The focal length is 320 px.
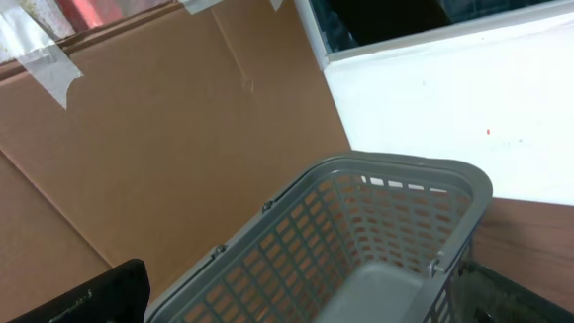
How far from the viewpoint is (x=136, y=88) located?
1.653ft

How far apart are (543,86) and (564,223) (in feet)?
0.861

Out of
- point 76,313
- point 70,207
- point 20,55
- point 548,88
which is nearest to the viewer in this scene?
point 76,313

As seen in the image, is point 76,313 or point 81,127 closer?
point 76,313

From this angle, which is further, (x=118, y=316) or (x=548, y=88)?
(x=548, y=88)

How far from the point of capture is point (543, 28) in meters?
0.487

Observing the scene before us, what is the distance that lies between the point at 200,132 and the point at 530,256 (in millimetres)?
633

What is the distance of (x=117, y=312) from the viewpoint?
8.1cm

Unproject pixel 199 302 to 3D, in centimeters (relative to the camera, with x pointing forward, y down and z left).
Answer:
(44.3, 19.4, 12.0)

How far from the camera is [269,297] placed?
50.8 centimetres

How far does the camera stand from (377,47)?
2.307ft

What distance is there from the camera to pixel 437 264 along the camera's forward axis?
298 millimetres

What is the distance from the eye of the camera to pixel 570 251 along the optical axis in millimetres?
532

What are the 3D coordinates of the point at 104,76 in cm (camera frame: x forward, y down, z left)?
(47.4, -12.3, 26.5)

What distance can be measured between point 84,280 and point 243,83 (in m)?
0.421

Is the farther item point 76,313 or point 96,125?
point 96,125

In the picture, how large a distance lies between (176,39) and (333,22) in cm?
38.0

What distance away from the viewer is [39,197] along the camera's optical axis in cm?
43.0

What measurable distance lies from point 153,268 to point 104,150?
20.7 cm

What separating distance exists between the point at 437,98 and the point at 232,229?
19.52 inches

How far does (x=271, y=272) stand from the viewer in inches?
20.17

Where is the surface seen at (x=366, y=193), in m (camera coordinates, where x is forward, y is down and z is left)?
(0.546, 0.055, -0.137)

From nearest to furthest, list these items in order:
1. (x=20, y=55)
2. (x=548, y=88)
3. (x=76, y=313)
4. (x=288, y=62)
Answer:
(x=76, y=313) → (x=20, y=55) → (x=548, y=88) → (x=288, y=62)
